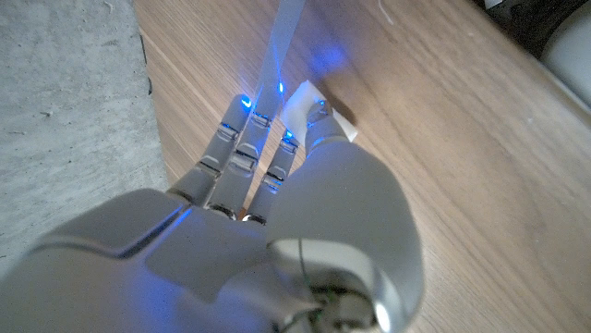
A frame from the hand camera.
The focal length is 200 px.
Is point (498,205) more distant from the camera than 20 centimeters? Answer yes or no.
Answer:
No
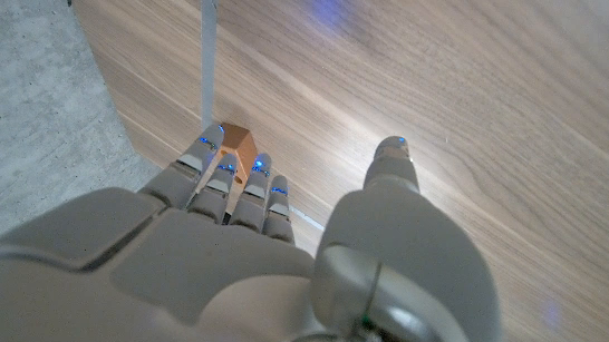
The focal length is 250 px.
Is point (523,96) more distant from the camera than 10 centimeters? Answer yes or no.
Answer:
Yes
